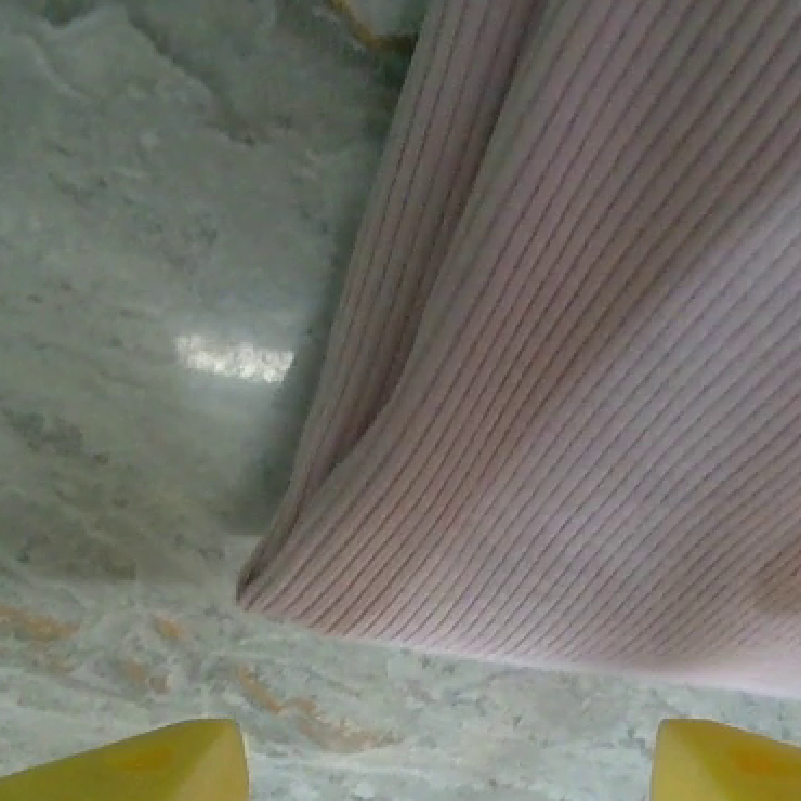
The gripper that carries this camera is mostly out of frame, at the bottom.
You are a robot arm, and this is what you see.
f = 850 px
**Give me the fingertip distance to the ribbed mauve cloth at (721, 375). In millimeters, please. Number only.**
51

